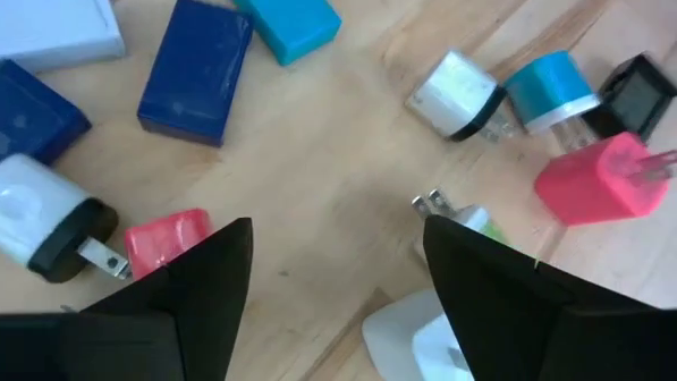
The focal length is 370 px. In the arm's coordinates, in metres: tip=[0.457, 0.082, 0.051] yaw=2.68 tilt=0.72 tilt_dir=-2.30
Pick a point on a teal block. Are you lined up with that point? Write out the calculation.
Teal block: pixel (297, 22)
Going straight down, the gripper lands at: (309, 258)
Gap right in the image ≈ -0.011 m
Gap up in the image ≈ 0.106 m
Image right, in the arm's axes = (cos(yaw), sin(yaw)) = (cos(2.68), sin(2.68)) = (-0.895, 0.445)
Image up, in the arm's axes = (-sin(yaw), cos(yaw)) = (-0.445, -0.895)
Move = gap right * image right + gap up * image up = -0.011 * (-0.895, 0.445) + 0.106 * (-0.445, -0.895) = (-0.037, -0.100) m
New position = tip + move = (0.457, 0.082) + (-0.037, -0.100) = (0.420, -0.018) m
Length of the move = sqrt((-0.037)^2 + (-0.100)^2) = 0.107 m
Lined up (within 0.02 m)? 0.107 >= 0.02, so no
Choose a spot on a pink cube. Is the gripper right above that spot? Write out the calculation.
Pink cube: pixel (159, 239)
Going straight down, the gripper lands at: (309, 258)
Gap right in the image ≈ -0.058 m
Gap up in the image ≈ 0.002 m
Image right, in the arm's axes = (cos(yaw), sin(yaw)) = (cos(2.68), sin(2.68)) = (-0.895, 0.445)
Image up, in the arm's axes = (-sin(yaw), cos(yaw)) = (-0.445, -0.895)
Move = gap right * image right + gap up * image up = -0.058 * (-0.895, 0.445) + 0.002 * (-0.445, -0.895) = (0.051, -0.028) m
New position = tip + move = (0.457, 0.082) + (0.051, -0.028) = (0.508, 0.054) m
Length of the move = sqrt(0.051^2 + (-0.028)^2) = 0.058 m
Lined up (within 0.02 m)? 0.058 >= 0.02, so no
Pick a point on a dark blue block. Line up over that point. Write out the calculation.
Dark blue block: pixel (184, 109)
Going straight down, the gripper lands at: (309, 258)
Gap right in the image ≈ -0.056 m
Gap up in the image ≈ 0.055 m
Image right, in the arm's axes = (cos(yaw), sin(yaw)) = (cos(2.68), sin(2.68)) = (-0.895, 0.445)
Image up, in the arm's axes = (-sin(yaw), cos(yaw)) = (-0.445, -0.895)
Move = gap right * image right + gap up * image up = -0.056 * (-0.895, 0.445) + 0.055 * (-0.445, -0.895) = (0.026, -0.074) m
New position = tip + move = (0.457, 0.082) + (0.026, -0.074) = (0.483, 0.008) m
Length of the move = sqrt(0.026^2 + (-0.074)^2) = 0.078 m
Lined up before moving (within 0.02 m)? 0.078 >= 0.02, so no
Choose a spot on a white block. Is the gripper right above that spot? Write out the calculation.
White block: pixel (33, 19)
Going straight down, the gripper lands at: (309, 258)
Gap right in the image ≈ -0.117 m
Gap up in the image ≈ 0.086 m
Image right, in the arm's axes = (cos(yaw), sin(yaw)) = (cos(2.68), sin(2.68)) = (-0.895, 0.445)
Image up, in the arm's axes = (-sin(yaw), cos(yaw)) = (-0.445, -0.895)
Move = gap right * image right + gap up * image up = -0.117 * (-0.895, 0.445) + 0.086 * (-0.445, -0.895) = (0.066, -0.129) m
New position = tip + move = (0.457, 0.082) + (0.066, -0.129) = (0.523, -0.047) m
Length of the move = sqrt(0.066^2 + (-0.129)^2) = 0.145 m
Lined up (within 0.02 m)? 0.145 >= 0.02, so no
